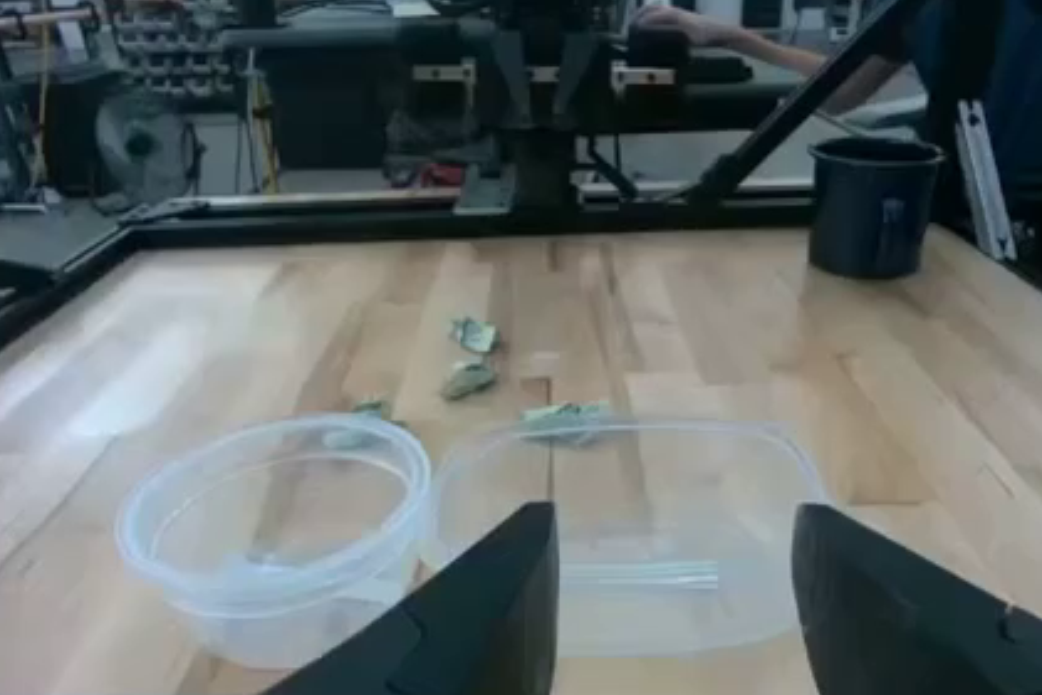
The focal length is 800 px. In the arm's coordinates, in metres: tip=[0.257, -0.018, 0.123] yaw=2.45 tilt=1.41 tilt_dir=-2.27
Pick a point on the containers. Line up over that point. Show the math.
Containers: at (662, 609)
Going straight down, the gripper lands: below the picture
Gap right in the picture ≈ 0.014 m
Gap up in the picture ≈ 0.174 m
Picture right, in the arm's axes = (cos(yaw), sin(yaw)) = (cos(2.45), sin(2.45)) = (-0.770, 0.638)
Picture up, in the arm's axes = (-sin(yaw), cos(yaw)) = (-0.638, -0.770)
Move = gap right × picture right + gap up × picture up = 0.014 × (-0.770, 0.638) + 0.174 × (-0.638, -0.770) = (-0.122, -0.125) m
Target = tip + move = (0.257, -0.018) + (-0.122, -0.125) = (0.135, -0.143) m
Length of the move = √((-0.122)² + (-0.125)²) = 0.175 m
Already lined up (within 0.02 m)? 0.175 ≥ 0.02, so no
